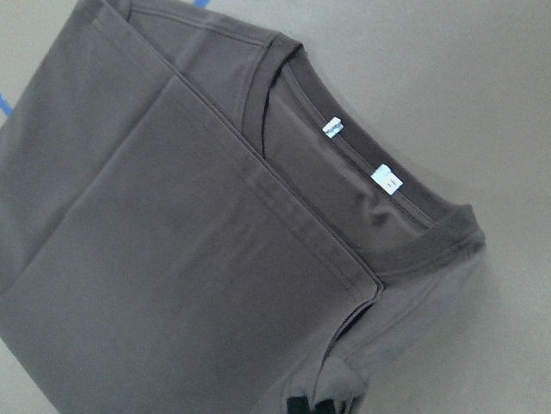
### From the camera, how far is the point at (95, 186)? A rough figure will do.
35cm

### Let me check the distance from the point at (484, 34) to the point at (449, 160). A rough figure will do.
9cm

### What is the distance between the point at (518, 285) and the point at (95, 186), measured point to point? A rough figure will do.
34cm

